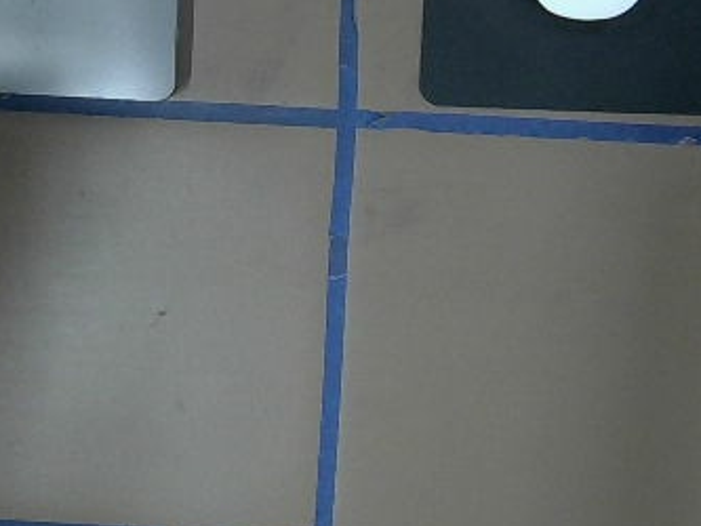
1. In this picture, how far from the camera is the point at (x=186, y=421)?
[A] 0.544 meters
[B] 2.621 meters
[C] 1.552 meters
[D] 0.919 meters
[A] 0.544 meters
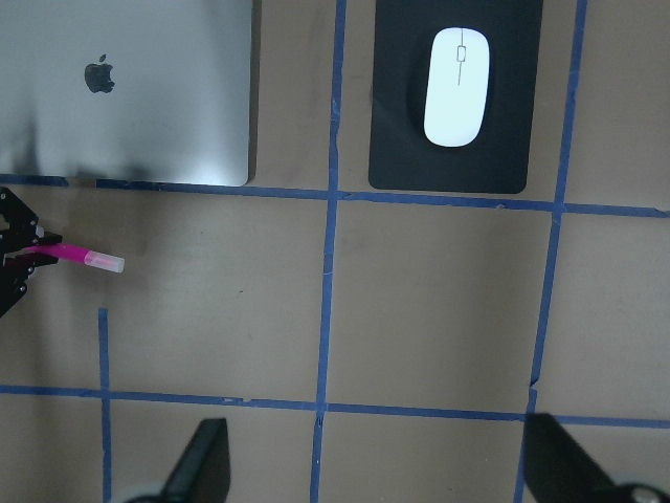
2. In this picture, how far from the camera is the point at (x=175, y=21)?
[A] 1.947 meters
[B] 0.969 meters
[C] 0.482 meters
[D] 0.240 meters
[C] 0.482 meters
